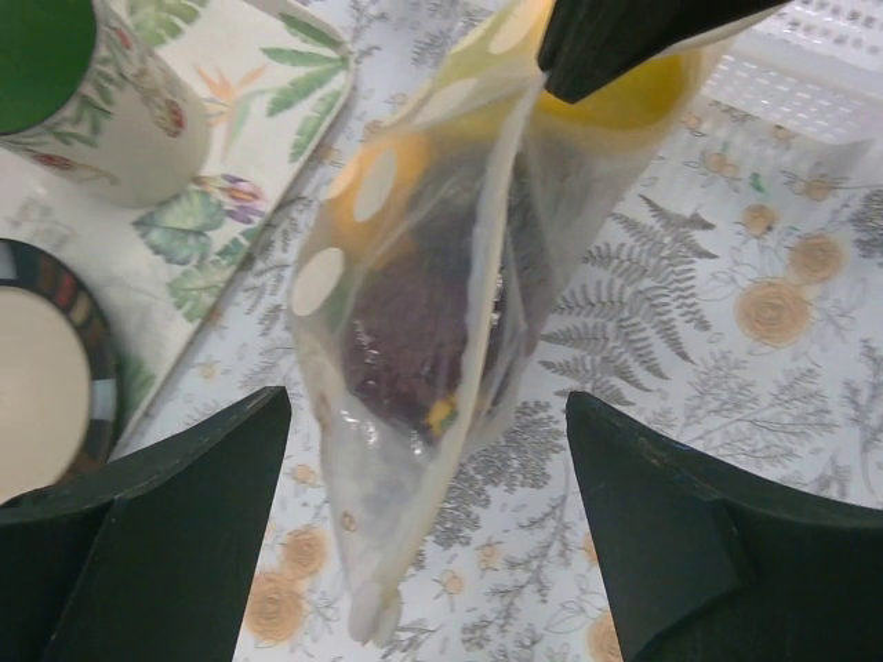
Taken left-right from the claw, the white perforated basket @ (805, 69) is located 0.165m to the right.
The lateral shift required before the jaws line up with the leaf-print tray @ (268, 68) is 0.118m to the left.
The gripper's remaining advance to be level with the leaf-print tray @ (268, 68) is 0.314m.
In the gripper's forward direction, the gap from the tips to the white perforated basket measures 0.160m.
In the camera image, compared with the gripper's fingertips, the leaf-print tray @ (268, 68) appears higher.
